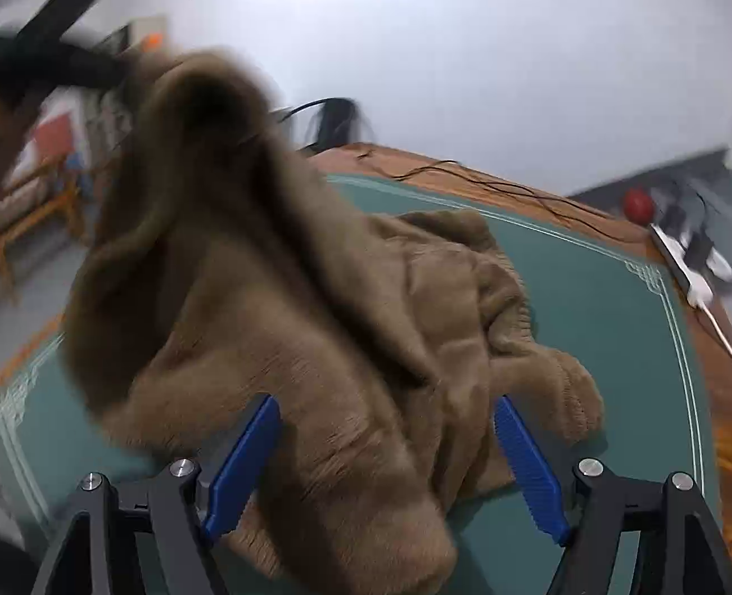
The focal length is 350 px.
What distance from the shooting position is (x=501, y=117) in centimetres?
165.6

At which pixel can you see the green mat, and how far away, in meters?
(605,311), 0.335 meters

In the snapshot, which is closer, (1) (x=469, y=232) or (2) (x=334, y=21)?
(1) (x=469, y=232)

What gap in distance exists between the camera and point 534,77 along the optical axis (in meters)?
1.436

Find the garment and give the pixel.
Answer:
[326,358]

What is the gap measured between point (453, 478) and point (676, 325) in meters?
0.382

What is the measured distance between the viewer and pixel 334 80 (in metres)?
1.937

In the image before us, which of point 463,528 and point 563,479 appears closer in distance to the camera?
point 563,479

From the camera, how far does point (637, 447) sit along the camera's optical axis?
0.201m

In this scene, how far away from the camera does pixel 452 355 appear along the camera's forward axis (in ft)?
0.815

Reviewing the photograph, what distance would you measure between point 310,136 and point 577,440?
2.380 m

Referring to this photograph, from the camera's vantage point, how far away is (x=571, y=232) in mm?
487

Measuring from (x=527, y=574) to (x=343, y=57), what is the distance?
239.6 centimetres

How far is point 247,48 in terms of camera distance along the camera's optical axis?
201.0cm

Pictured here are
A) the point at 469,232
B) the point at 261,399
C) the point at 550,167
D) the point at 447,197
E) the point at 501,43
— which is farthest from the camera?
the point at 550,167

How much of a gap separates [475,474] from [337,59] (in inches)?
92.13

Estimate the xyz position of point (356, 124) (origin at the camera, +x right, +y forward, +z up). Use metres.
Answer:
(-0.072, 2.060, 1.122)

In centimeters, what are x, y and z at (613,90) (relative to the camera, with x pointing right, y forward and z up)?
(129.5, 124.9, 112.6)

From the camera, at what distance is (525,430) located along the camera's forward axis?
3.31 inches
